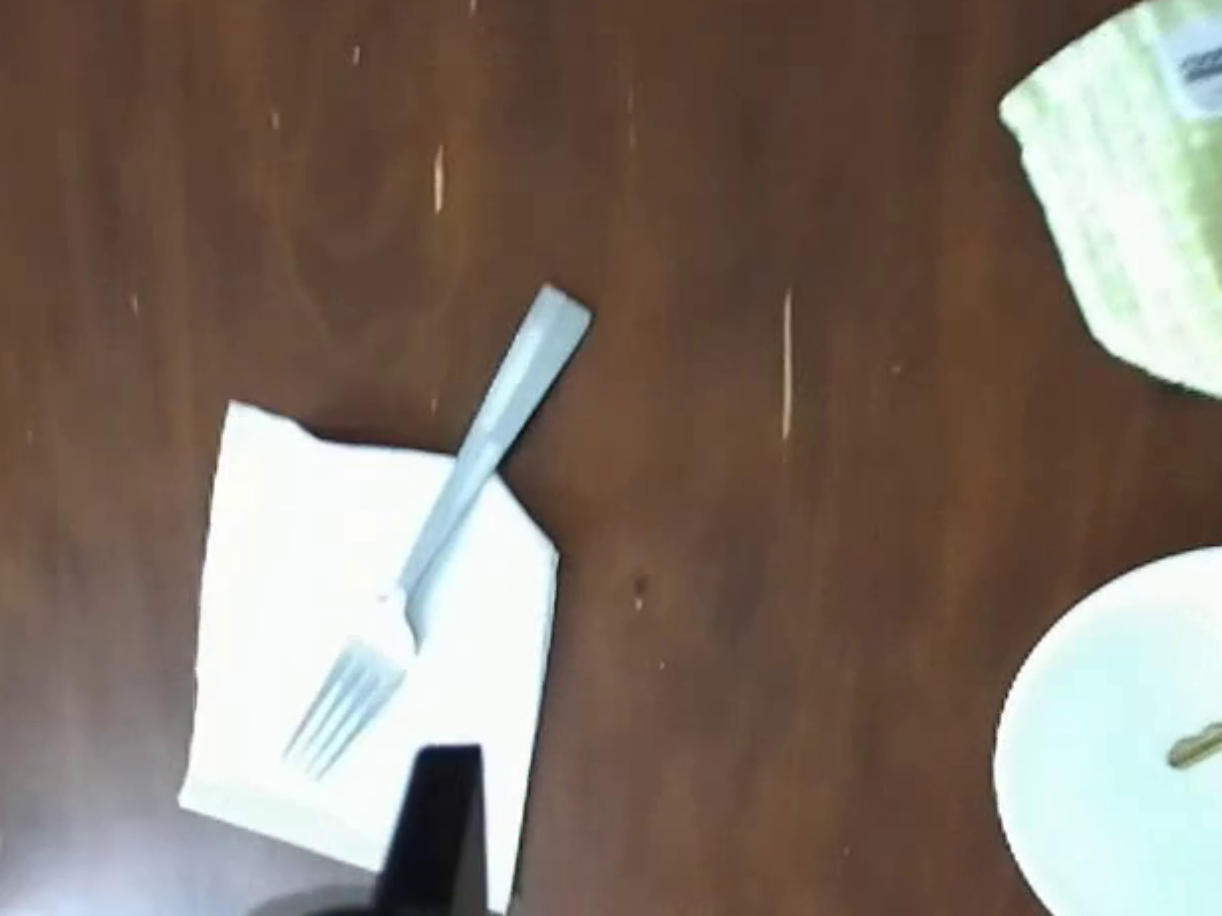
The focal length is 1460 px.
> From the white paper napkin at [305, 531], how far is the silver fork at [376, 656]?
The distance of the white paper napkin at [305, 531] from the silver fork at [376, 656] is about 2.1 inches.
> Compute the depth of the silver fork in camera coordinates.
The silver fork has a depth from the camera of 21.4 inches.
